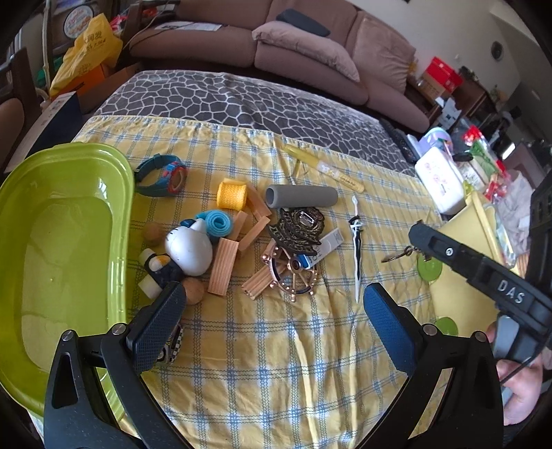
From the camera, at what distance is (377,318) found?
8.9 centimetres

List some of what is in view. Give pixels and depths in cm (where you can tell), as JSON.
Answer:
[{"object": "toy dagger", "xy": [357, 249], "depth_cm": 26.6}, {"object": "ring", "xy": [397, 256]}, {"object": "yellow swab tube", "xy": [340, 176], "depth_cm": 31.9}, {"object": "toy car", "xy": [170, 345]}, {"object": "green bin", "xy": [120, 193], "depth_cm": 16.3}]

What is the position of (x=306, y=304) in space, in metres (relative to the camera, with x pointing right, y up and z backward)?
(0.033, -0.084, -0.209)

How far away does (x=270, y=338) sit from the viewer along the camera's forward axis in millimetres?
179

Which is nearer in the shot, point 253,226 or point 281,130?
point 253,226

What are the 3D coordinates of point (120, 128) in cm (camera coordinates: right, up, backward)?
(-23.5, 14.4, -24.0)

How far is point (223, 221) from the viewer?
194 millimetres

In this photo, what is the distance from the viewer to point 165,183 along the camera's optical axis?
7.79 inches

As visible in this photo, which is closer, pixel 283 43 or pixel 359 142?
pixel 359 142

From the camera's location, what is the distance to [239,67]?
2.531 feet

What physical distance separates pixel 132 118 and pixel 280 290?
13.27 inches

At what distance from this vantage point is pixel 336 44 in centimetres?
75.6

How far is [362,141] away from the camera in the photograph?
17.66 inches

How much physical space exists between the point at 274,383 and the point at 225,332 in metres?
0.066

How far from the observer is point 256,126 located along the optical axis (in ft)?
1.094

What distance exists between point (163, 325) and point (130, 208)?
11.2 centimetres

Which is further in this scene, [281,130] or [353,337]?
[281,130]

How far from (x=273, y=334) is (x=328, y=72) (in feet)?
3.425
